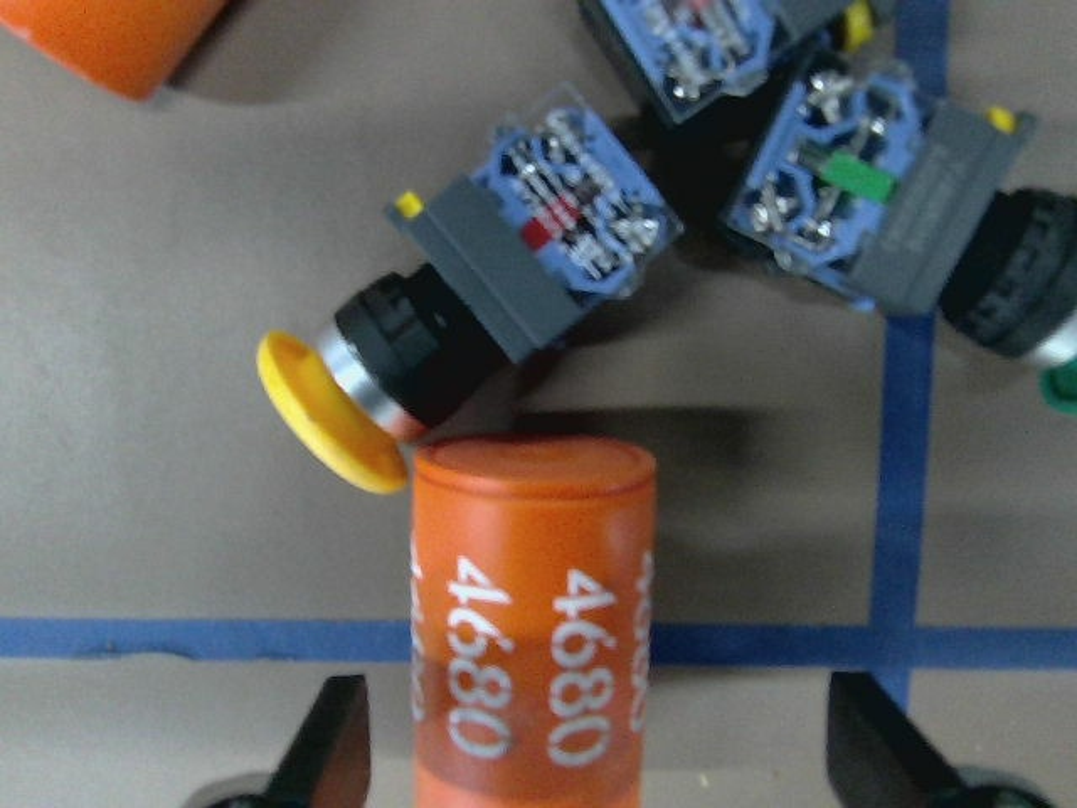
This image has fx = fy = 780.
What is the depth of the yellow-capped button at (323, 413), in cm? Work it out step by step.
True span ≈ 3.6 cm
Edges: (261, 344), (393, 491)
Span in the image = √((393 − 261)² + (491 − 344)²) = 198 px
Distance = focal length × true span / span in the image = 780 × 3.6 / 198 = 14.2 cm
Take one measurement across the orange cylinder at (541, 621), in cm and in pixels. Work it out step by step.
True span ≈ 4.3 cm
Edges: (413, 621), (650, 621)
Span in the image = 650 − 413 = 237 px
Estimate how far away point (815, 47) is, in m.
0.128
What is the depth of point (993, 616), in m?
0.171
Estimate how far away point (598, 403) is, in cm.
16.9
